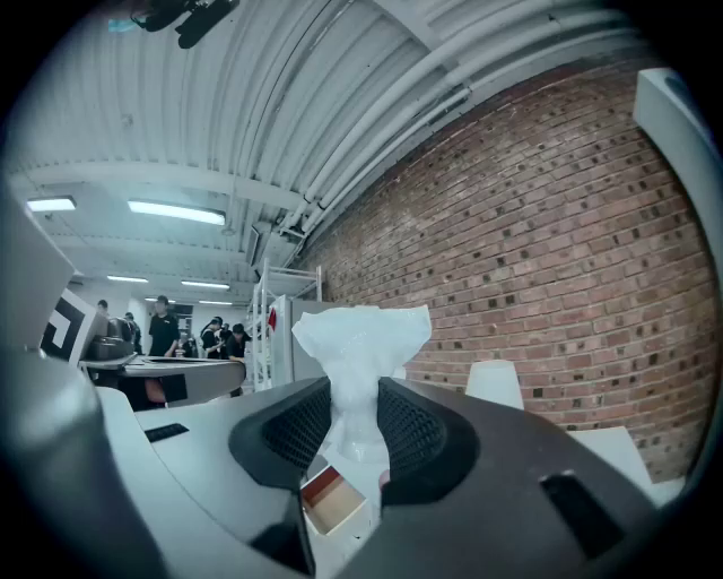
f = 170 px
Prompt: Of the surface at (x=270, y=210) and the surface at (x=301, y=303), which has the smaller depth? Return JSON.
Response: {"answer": "surface at (x=301, y=303)"}

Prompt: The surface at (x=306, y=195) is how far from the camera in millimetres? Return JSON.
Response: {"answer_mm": 1444}

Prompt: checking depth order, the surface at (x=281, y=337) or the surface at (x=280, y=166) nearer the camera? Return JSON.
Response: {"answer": "surface at (x=281, y=337)"}

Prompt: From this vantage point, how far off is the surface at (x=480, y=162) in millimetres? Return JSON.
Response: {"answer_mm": 683}

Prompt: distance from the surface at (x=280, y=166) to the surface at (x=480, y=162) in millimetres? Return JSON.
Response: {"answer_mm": 1762}

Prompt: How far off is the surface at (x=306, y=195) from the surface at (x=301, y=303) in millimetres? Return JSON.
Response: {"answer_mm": 1047}

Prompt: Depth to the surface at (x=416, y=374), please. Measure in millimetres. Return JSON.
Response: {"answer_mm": 916}

